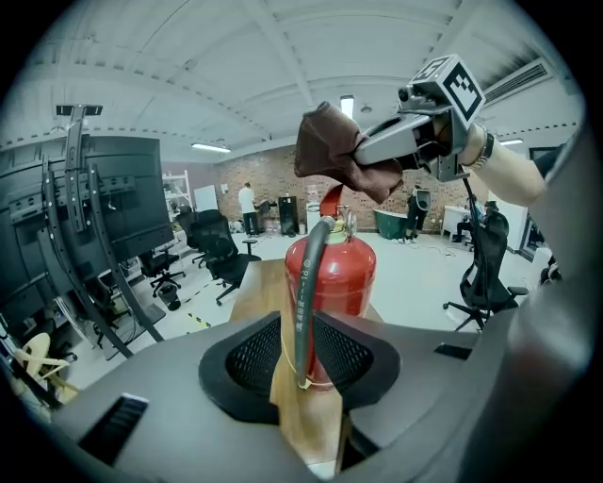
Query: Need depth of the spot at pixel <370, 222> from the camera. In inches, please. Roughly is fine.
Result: 143 in
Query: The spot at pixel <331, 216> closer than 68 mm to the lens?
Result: No
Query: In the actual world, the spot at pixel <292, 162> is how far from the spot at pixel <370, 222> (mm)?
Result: 2697 mm
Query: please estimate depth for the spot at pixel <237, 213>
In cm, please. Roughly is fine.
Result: 453 cm
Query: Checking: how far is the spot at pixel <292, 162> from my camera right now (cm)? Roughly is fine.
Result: 366 cm
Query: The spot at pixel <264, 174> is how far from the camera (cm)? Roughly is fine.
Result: 395 cm
